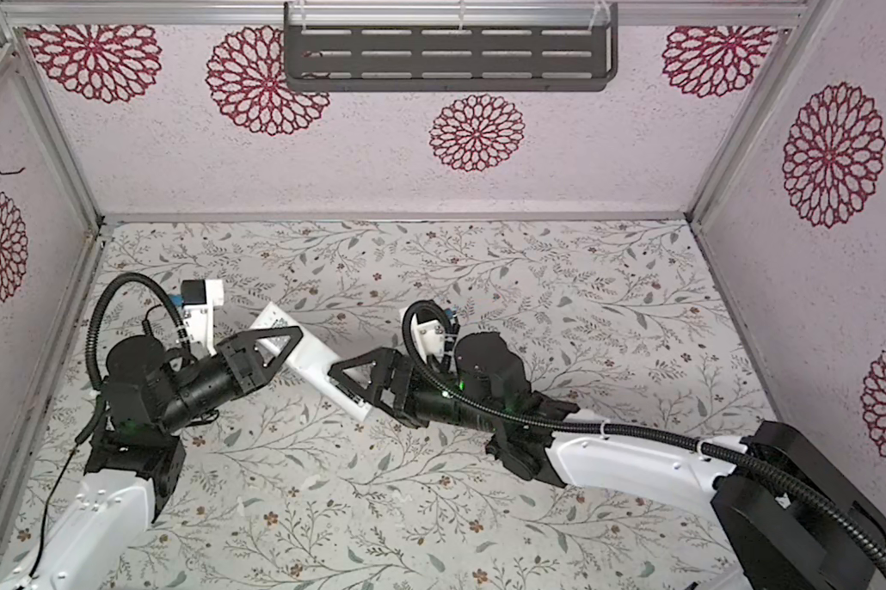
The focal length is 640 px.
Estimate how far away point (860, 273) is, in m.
0.897
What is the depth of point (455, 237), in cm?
120.4
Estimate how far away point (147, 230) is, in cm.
122.4
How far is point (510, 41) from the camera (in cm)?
94.9
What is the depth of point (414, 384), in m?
0.735
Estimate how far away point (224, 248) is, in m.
1.189
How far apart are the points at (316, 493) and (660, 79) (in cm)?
85.9
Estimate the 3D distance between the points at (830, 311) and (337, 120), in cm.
82.7
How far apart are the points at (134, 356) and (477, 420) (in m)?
0.366
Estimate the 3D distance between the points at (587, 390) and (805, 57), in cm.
61.3
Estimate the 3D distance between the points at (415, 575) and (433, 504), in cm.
9.7
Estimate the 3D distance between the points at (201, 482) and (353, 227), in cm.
54.7
